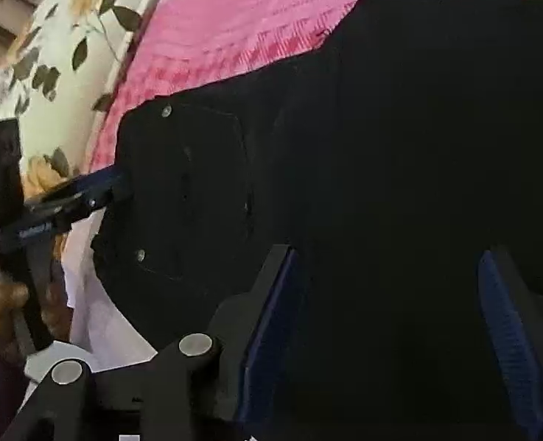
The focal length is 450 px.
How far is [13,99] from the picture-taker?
0.702 meters

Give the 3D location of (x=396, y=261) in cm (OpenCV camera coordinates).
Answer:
(4.6, 1.6, 16.6)

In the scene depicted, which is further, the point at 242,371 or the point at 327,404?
the point at 327,404

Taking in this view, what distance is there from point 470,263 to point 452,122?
0.179 feet

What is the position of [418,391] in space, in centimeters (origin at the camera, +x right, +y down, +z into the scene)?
(4.7, 6.2, 14.5)

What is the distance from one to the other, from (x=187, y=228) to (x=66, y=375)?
214 mm

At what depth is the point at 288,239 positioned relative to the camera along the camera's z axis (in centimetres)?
21.4

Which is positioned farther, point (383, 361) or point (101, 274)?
point (101, 274)

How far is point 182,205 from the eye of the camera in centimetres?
29.9

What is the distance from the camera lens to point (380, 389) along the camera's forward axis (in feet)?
0.518

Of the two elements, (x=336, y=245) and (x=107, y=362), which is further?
(x=107, y=362)

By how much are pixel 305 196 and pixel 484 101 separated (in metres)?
0.093

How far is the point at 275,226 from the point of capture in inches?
8.79

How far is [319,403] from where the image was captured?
178 millimetres

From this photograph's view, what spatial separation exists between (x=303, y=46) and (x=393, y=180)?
152 millimetres

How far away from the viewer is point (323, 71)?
20.7 cm

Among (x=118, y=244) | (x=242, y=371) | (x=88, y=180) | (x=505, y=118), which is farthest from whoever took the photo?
(x=88, y=180)

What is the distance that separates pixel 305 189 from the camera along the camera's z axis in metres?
0.210

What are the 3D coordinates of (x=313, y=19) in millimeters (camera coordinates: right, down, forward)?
(25, -137, 288)

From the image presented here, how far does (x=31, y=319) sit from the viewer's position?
1.247 ft

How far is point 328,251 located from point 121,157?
25.8 cm

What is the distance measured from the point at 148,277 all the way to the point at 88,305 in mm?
171

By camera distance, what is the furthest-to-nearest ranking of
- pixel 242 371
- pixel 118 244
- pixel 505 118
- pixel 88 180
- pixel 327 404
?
pixel 88 180, pixel 118 244, pixel 327 404, pixel 505 118, pixel 242 371
